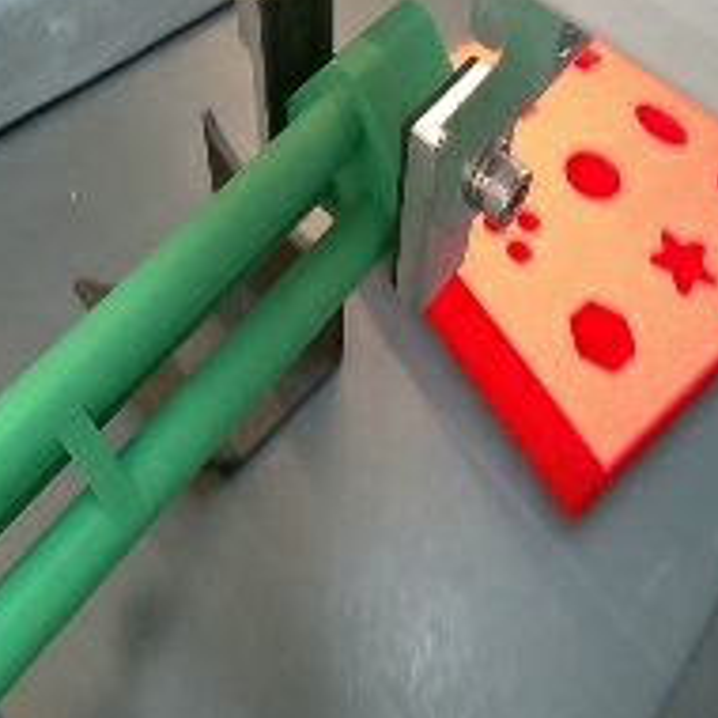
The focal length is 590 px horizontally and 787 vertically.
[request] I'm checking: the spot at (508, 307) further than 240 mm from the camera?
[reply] Yes.
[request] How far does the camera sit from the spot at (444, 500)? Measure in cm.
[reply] Estimated at 32.7 cm.
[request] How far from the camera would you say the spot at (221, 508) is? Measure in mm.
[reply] 318 mm or so.
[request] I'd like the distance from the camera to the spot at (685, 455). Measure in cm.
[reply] 34.7 cm from the camera.
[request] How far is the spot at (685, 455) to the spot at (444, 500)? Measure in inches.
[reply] Estimated: 5.6 in.
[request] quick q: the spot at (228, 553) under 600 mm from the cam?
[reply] Yes.
